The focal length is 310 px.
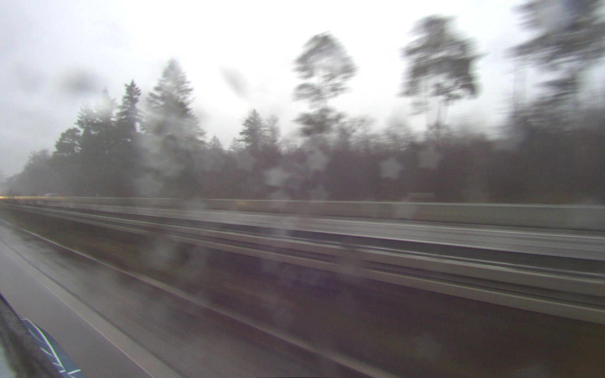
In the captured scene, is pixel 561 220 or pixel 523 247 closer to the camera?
pixel 561 220

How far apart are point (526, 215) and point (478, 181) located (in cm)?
2679

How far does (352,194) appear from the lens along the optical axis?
3.87 m

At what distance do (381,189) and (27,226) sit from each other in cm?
1532

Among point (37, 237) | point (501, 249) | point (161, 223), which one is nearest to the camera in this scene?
point (501, 249)

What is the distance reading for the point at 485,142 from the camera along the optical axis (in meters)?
28.9

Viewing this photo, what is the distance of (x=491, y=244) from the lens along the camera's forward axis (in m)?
3.20

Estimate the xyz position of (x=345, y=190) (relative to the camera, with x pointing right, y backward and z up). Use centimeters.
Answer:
(59, -390, -3)

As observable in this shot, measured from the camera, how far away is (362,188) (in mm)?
3683

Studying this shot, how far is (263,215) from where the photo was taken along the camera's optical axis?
4745 millimetres

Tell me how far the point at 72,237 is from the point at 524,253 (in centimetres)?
1073

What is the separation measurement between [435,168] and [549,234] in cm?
2721

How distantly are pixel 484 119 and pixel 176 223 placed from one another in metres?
24.3

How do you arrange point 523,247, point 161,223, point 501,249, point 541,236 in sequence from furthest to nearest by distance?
point 161,223, point 501,249, point 523,247, point 541,236

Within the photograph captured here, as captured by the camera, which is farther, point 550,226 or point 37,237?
point 37,237

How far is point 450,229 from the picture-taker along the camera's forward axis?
3.04 meters

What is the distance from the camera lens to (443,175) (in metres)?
26.9

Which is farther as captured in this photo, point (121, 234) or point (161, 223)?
point (121, 234)

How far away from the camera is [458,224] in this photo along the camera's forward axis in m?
3.01

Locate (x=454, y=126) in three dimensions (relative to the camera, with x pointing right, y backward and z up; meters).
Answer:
(17.70, -35.41, 6.75)

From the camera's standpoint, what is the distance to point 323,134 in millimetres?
38133

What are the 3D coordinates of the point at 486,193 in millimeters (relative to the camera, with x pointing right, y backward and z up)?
(1666, -2769, -48)

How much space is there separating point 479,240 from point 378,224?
105cm
